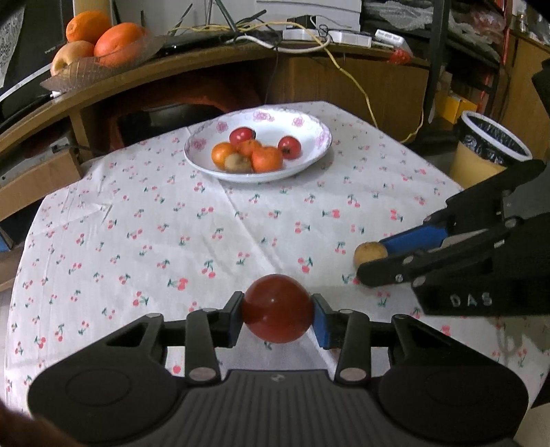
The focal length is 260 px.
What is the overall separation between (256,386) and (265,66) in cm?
63.5

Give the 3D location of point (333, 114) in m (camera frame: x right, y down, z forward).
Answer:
(0.105, -0.225, 0.420)

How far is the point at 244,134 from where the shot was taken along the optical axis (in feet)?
1.020

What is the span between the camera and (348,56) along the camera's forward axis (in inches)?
17.55

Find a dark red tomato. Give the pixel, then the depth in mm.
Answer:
(277,308), 127 mm

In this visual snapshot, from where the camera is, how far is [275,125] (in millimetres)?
355

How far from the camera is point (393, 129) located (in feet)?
1.973

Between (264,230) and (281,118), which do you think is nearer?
(264,230)

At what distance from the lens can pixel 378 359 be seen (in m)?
0.152

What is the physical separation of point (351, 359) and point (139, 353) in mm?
63

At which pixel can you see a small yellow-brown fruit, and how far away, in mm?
(370, 253), 172 mm

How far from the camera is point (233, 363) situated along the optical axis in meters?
0.157

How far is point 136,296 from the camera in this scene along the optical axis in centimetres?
19.0

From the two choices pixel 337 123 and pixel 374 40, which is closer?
pixel 337 123

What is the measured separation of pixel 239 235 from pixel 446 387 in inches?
8.26

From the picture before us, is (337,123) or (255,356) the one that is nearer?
(255,356)

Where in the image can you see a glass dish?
(86, 71)

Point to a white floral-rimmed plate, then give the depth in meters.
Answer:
(309, 129), 0.330 meters

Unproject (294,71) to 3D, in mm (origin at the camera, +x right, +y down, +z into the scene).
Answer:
(36, -329, 428)

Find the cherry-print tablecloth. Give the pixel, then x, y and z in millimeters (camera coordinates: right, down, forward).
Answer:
(172, 220), at (-109, -18, 252)

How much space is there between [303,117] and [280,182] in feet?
0.416

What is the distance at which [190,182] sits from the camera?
0.293 metres
